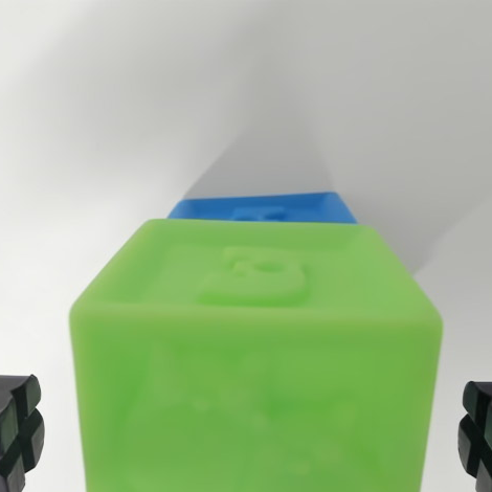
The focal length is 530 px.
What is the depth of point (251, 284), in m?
0.091
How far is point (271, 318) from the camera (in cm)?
8.0
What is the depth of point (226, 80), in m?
0.166
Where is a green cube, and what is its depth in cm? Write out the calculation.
Location: (258, 358)
Endpoints: (74, 361), (437, 361)
Size in the image = 437 − 74 = 363 px
True size ≈ 5.5 cm
Distance = focal length × true size / size in the image = 530 × 5.5 / 363 = 8.0 cm
